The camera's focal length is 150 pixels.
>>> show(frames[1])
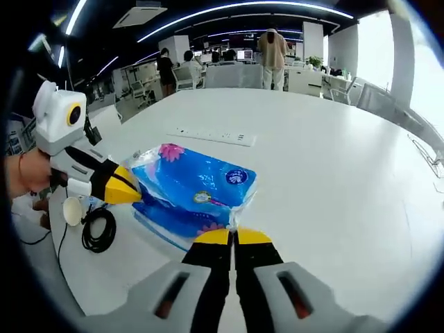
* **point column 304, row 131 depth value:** 40 cm
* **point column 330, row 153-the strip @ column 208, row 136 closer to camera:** point column 330, row 153
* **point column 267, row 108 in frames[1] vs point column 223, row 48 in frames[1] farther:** point column 223, row 48 in frames[1]
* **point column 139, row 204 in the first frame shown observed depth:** 15 cm
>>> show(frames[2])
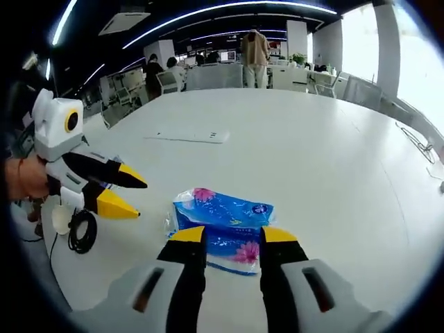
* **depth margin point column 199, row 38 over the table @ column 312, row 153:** 224 cm
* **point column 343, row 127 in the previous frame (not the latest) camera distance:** 41 cm
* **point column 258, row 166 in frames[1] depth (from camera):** 30 cm
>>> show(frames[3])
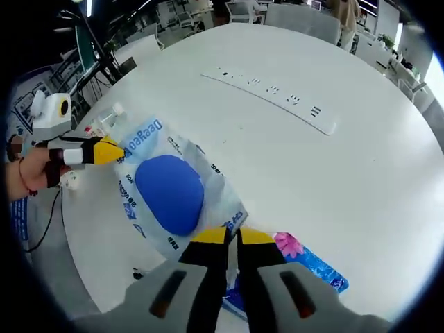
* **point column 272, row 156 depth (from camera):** 18 cm
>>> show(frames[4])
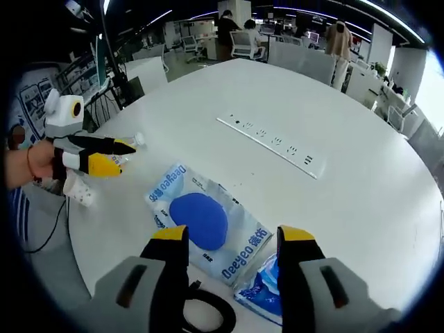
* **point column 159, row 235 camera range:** 8 cm
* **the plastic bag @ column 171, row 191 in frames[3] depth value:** 15 cm
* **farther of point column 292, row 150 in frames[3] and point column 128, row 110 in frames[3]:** point column 128, row 110 in frames[3]
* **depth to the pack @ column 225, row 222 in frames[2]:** 18 cm
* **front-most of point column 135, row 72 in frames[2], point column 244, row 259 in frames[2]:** point column 244, row 259 in frames[2]
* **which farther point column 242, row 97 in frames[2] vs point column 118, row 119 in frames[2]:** point column 118, row 119 in frames[2]
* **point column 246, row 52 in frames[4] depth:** 218 cm
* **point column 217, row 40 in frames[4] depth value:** 264 cm
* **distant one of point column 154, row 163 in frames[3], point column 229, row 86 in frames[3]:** point column 229, row 86 in frames[3]
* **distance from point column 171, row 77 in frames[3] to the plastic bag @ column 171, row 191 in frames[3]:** 32 cm
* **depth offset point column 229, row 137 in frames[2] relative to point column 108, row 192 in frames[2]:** 26 cm
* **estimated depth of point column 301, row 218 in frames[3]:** 14 cm
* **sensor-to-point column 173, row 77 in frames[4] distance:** 284 cm
